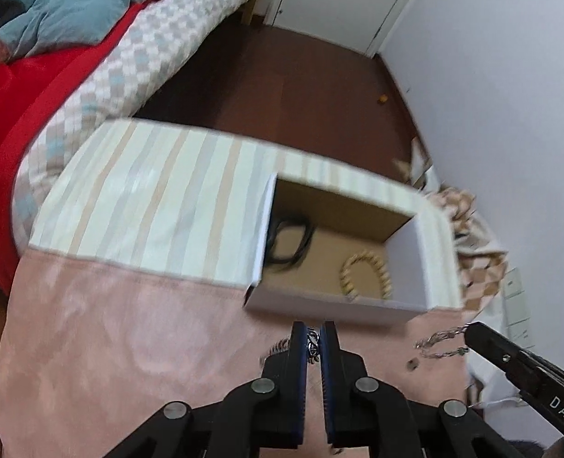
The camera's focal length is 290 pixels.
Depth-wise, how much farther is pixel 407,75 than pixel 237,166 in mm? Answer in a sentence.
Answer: Depth difference is 1153 mm.
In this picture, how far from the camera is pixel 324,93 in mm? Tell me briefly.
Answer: Looks like 1411 mm.
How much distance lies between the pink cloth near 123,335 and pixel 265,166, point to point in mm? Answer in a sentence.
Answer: My estimate is 272 mm.
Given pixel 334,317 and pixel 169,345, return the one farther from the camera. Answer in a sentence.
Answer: Pixel 334,317, it's more distant.
